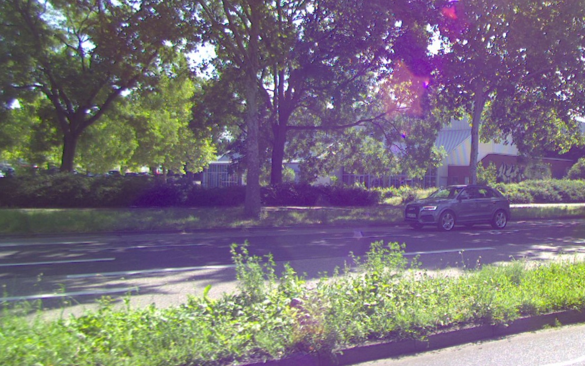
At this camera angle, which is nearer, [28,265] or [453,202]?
[28,265]

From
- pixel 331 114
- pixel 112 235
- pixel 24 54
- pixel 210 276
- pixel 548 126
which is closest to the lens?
pixel 210 276

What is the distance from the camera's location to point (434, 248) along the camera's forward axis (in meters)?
11.1

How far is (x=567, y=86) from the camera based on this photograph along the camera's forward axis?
2660 cm

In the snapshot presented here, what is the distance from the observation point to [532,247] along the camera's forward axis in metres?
11.4

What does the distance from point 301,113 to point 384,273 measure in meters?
32.4

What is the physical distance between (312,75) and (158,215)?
1046 centimetres

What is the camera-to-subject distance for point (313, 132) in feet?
114

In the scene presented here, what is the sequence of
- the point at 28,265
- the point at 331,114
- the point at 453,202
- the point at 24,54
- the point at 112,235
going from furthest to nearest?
the point at 331,114, the point at 24,54, the point at 453,202, the point at 112,235, the point at 28,265

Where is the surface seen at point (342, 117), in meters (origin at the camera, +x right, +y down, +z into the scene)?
(2.74, -3.43, 28.11)

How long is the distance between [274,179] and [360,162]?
7224 mm

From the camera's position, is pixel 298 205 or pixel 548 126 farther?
pixel 548 126

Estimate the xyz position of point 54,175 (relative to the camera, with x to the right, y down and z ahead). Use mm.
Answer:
(-10531, -312, 25371)

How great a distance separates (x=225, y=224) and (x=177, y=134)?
30.5 m

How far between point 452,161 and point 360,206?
80.5ft

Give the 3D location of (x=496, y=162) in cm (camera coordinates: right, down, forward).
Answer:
(1797, -173, 4351)

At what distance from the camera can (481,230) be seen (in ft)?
51.2

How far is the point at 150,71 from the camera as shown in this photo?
31.6 m

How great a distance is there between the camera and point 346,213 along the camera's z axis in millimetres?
21786

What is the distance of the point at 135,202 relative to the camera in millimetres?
25647

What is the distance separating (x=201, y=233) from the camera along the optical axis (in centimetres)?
1480

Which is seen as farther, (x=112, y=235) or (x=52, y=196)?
(x=52, y=196)

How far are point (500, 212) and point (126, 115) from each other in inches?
981
